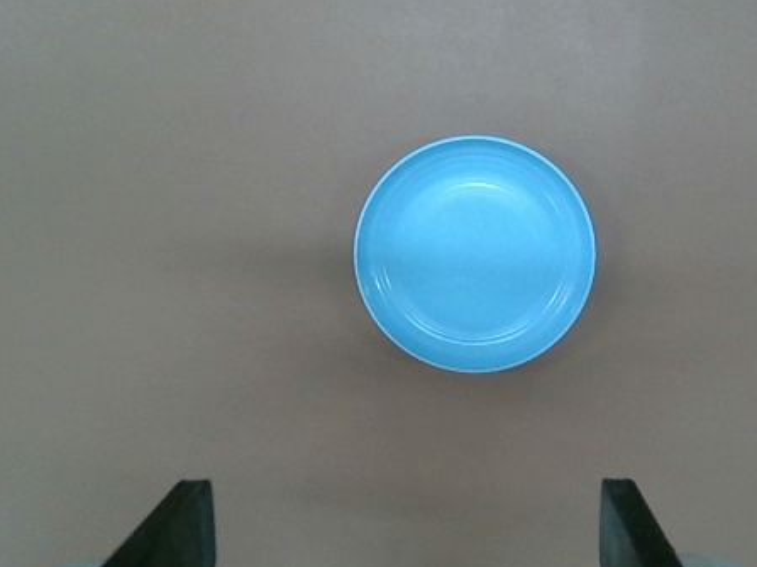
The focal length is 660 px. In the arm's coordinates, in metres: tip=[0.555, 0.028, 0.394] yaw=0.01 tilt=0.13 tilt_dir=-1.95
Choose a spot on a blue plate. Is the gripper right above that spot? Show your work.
Blue plate: at (473, 234)
Spot straight below the gripper: (460, 223)
Error right in the image ≈ 0.011 m
Error up in the image ≈ -0.009 m
Image right, in the arm's axes = (cos(yaw), sin(yaw)) = (cos(0.01), sin(0.01)) = (1.000, 0.010)
Image up, in the arm's axes = (-sin(yaw), cos(yaw)) = (-0.010, 1.000)
Move = error right × image right + error up × image up = 0.011 × (1.000, 0.010) + (-0.009) × (-0.010, 1.000) = (0.011, -0.009) m
Target = tip + move = (0.555, 0.028) + (0.011, -0.009) = (0.566, 0.019) m
Length of the move = √(0.011² + (-0.009)²) = 0.014 m
Lined up (within 0.02 m)? 0.014 < 0.02, so yes
